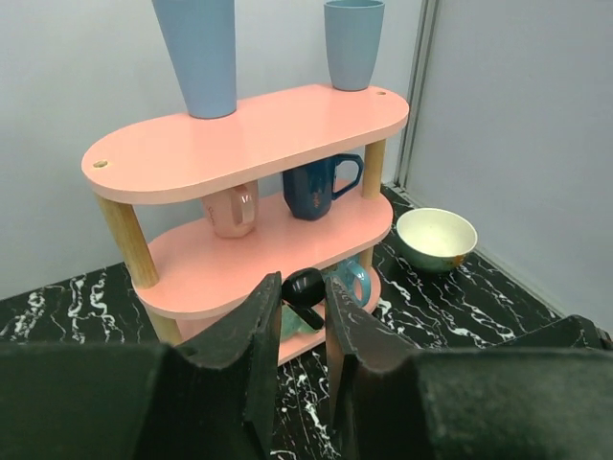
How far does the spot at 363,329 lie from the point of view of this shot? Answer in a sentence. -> Seen from the camera, the spot at 363,329 lies at a depth of 9 centimetres.
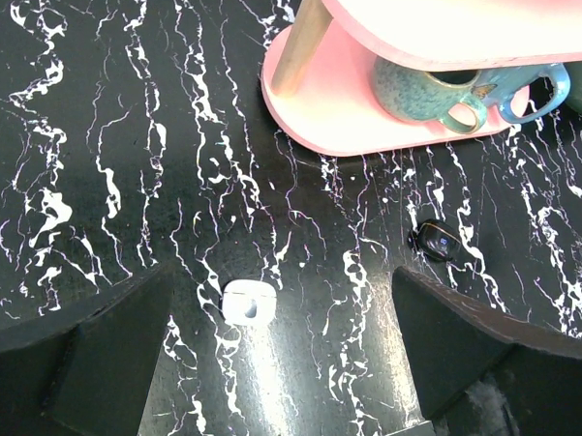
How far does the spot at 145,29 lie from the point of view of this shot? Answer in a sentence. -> Seen from the camera, the spot at 145,29 lies at a depth of 44 centimetres.
